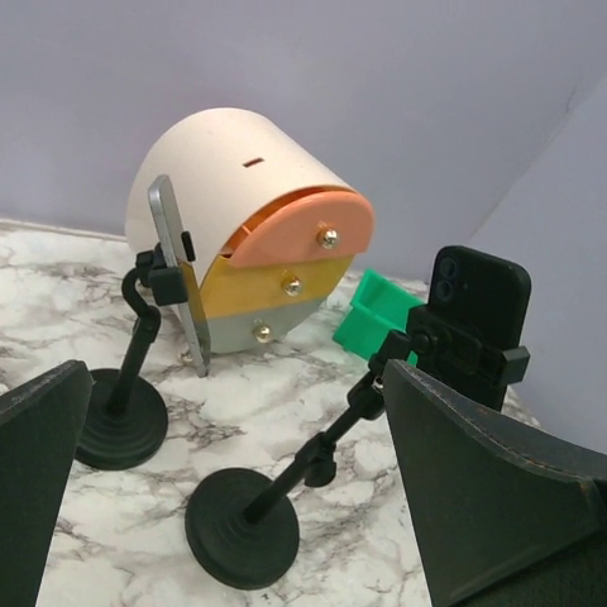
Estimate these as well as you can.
Q: To bring the dark phone seen at (479, 290) within the gripper's grasp, should the gripper travel toward the camera image's left side?
A: No
Q: Imagine wiping the image blank with a sideways stroke beginning at the right border. Does the dark phone seen at (479, 290) vanish ahead of the centre point?
A: Yes
